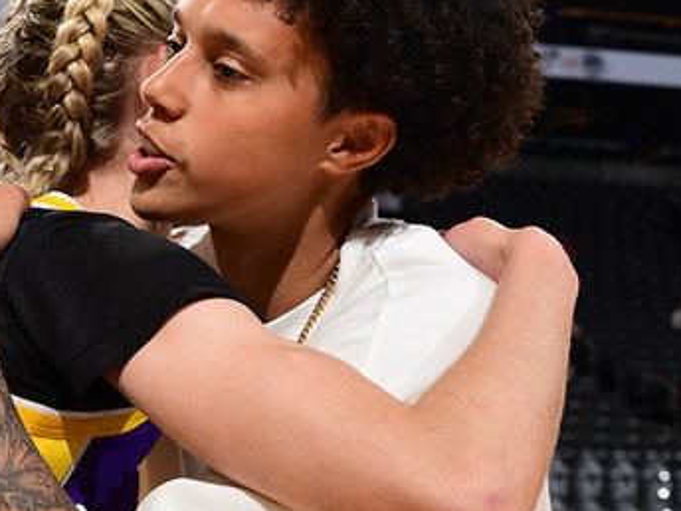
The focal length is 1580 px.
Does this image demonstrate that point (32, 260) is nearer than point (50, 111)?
Yes

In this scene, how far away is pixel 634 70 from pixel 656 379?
831 centimetres

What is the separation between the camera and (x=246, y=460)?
4.55 feet

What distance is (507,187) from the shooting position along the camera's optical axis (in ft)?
73.3

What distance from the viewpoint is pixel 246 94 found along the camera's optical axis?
66.7 inches

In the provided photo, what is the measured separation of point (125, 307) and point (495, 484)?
379mm

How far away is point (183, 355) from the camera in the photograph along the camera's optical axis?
1.43 meters

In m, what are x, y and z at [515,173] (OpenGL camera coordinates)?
(2.61, 1.23, -23.74)

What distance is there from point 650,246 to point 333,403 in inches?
816

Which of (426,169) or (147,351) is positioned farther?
(426,169)

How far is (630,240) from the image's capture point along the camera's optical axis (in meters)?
21.7

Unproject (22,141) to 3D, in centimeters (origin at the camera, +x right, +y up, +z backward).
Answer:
(-41, 15, -200)

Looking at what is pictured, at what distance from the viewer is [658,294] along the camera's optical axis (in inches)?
776

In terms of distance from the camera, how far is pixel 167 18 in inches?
79.0

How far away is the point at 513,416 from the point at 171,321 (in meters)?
0.32

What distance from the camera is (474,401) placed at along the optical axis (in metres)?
1.44

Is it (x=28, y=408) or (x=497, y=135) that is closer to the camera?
(x=28, y=408)

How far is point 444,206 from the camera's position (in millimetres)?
19366

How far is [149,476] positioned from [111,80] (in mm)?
496

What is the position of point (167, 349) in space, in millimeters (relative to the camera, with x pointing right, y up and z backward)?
(-159, -86, -1444)

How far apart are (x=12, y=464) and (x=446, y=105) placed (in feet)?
2.17
